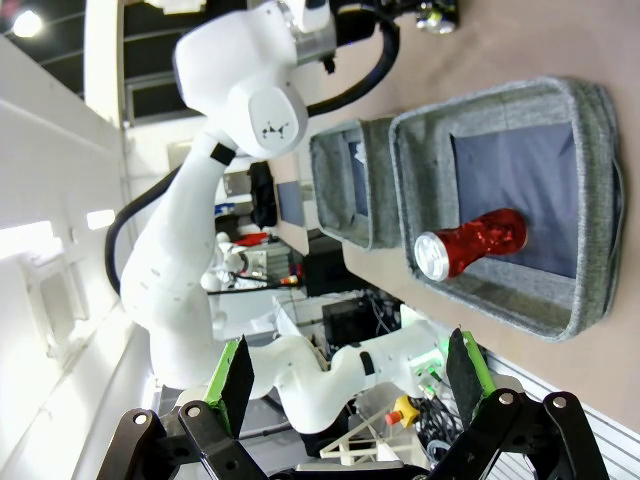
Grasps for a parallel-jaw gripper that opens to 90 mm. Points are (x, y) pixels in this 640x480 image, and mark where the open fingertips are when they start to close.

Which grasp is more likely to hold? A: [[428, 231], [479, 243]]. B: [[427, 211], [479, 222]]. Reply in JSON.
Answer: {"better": "A", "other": "slips"}

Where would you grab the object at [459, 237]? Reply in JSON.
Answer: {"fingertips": [[445, 217], [461, 285]]}

